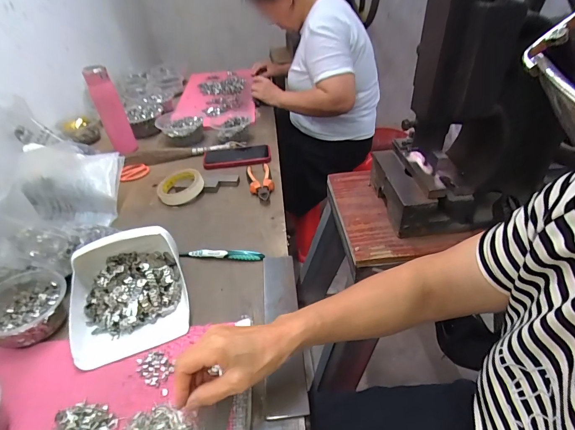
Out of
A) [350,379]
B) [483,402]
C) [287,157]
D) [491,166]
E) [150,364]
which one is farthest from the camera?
[287,157]

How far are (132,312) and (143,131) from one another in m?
0.647

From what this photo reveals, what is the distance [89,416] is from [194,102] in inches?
38.26

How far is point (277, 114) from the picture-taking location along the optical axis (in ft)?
3.817

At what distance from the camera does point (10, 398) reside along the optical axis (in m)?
0.402

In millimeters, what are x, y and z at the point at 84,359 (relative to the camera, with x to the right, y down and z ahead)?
(-258, 185, 428)

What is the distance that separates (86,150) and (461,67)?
34.96 inches

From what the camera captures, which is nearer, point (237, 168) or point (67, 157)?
point (67, 157)

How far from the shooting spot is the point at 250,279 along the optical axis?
54.6 centimetres

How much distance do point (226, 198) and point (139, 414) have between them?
435 mm

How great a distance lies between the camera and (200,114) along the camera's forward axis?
109.1cm

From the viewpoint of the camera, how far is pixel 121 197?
74.6cm

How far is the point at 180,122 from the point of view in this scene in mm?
956

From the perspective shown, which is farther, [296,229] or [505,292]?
[296,229]

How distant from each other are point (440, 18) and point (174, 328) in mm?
603

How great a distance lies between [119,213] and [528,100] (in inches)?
30.39

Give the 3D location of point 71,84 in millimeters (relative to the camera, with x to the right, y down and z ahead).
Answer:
(-673, -407, 1049)

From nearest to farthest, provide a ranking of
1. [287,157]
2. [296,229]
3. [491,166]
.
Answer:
[491,166] → [287,157] → [296,229]

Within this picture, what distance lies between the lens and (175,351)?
0.437 m

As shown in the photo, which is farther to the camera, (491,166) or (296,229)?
(296,229)

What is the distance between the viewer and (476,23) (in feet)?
1.486

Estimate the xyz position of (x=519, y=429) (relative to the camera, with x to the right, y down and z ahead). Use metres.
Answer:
(0.195, 0.181, 0.283)

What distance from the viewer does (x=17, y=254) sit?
1.598 feet
